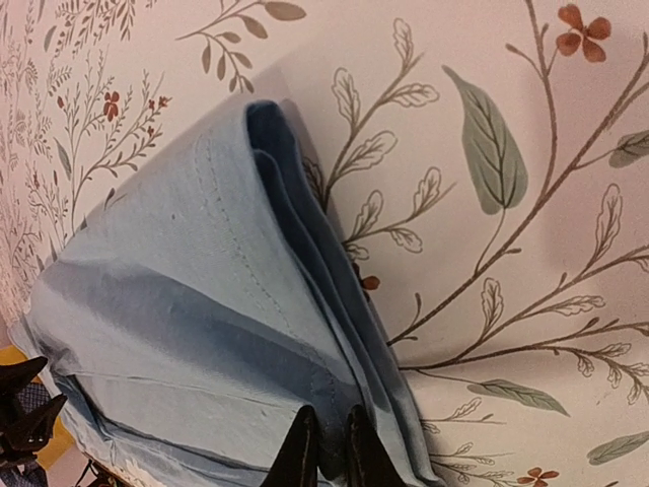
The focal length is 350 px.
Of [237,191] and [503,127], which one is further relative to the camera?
[237,191]

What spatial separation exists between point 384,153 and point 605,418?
0.11 m

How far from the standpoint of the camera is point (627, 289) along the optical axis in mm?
63

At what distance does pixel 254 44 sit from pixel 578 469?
17.7 cm

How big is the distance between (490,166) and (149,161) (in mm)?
118

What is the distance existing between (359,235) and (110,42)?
0.443 feet

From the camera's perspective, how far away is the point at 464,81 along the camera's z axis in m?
0.07

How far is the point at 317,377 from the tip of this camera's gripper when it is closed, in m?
0.02

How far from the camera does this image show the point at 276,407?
13.4 cm

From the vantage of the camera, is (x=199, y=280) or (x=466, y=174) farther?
(x=199, y=280)

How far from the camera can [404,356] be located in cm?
9.9

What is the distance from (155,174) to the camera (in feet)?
0.39

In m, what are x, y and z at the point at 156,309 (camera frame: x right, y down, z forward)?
(-0.080, 0.032, 0.149)

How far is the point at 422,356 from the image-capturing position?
96 mm

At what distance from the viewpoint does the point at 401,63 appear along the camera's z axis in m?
0.07

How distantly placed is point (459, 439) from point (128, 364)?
0.20 meters

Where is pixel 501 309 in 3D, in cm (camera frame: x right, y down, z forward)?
(4.5, 1.8, 8.1)

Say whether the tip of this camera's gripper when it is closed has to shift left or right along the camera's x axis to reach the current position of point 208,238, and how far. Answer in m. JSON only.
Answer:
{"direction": "left", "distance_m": 0.041}

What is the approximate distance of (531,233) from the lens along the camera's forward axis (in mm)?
72

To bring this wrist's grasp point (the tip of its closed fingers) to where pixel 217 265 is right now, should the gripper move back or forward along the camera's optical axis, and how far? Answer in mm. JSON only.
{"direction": "forward", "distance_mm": 23}

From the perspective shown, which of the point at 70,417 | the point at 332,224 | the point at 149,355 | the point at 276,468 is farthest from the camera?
the point at 70,417

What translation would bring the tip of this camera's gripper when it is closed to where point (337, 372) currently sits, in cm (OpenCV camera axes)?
(0.2, -1.0, 1.3)

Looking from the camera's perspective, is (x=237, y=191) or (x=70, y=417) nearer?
(x=237, y=191)

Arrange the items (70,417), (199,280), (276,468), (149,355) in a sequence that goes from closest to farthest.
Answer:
(276,468) < (199,280) < (149,355) < (70,417)

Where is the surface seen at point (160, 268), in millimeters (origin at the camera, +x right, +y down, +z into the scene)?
(-71, 11, 136)

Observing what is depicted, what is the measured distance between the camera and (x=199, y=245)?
11.7cm

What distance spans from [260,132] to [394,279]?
5.5 centimetres
